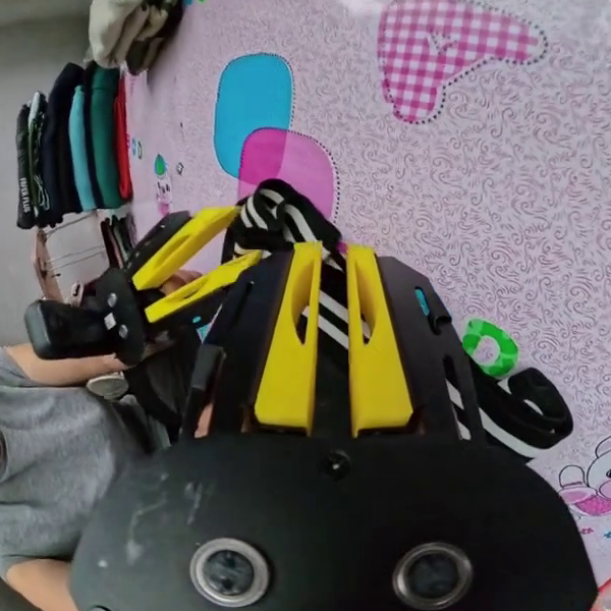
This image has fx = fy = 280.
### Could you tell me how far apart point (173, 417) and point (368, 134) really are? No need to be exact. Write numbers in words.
Six hundred sixty-one millimetres.

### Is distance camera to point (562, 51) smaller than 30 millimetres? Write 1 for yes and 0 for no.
0

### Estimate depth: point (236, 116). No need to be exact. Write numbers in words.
Two hundred fifty-nine millimetres.

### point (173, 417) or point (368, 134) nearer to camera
Point (368, 134).

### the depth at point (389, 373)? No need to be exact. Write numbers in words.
Seventy-two millimetres.

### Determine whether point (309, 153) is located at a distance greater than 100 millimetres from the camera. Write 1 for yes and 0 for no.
1

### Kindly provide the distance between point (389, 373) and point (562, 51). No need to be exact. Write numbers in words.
One hundred seventy-four millimetres.

